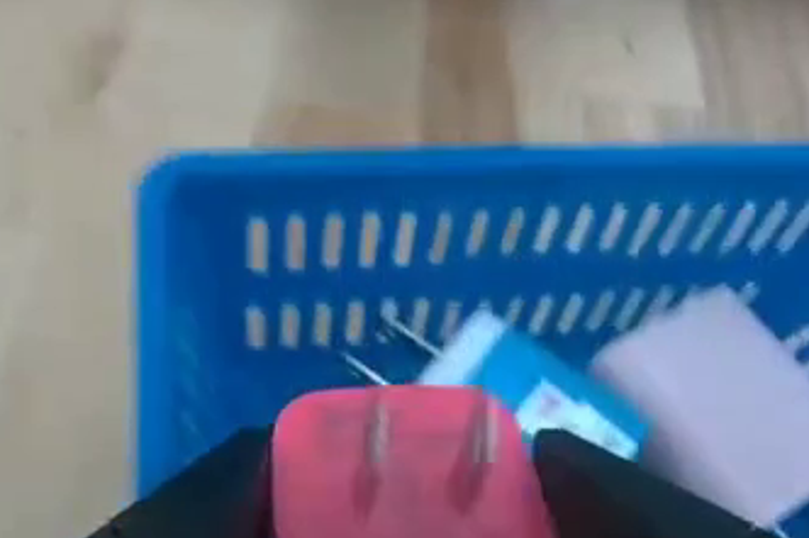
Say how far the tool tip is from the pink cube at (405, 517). About 0.020 m
